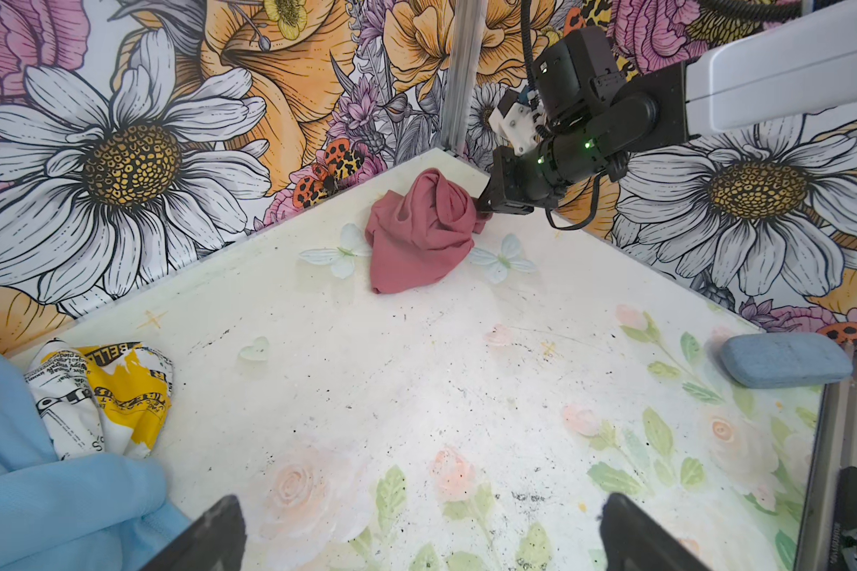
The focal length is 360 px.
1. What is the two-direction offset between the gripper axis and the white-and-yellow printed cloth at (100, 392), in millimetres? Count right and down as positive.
(-282, 114)
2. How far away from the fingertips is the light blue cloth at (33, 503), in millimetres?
298
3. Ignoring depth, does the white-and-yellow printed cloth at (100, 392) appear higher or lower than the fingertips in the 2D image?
higher
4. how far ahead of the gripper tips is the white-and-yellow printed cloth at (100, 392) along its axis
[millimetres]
196
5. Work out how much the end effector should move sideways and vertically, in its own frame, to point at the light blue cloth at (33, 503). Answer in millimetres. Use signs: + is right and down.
(-252, 123)
